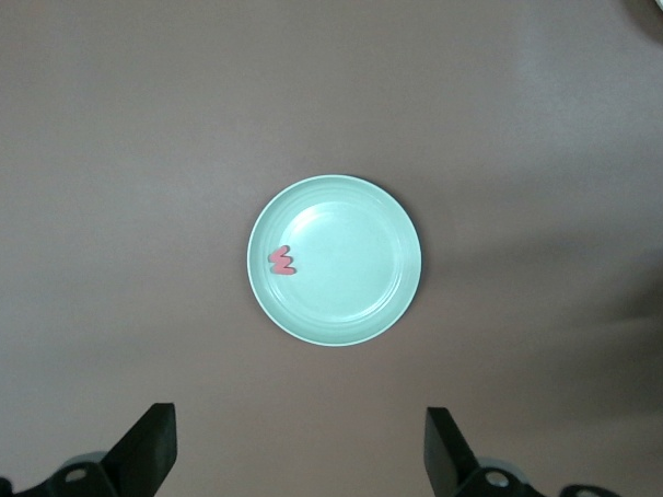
To point right at the round pale mint-green plate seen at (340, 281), I need to shift 2.5 cm to the right and 1.4 cm up.
The round pale mint-green plate lies ahead of the gripper tips, along the gripper axis, by 35.0 cm.
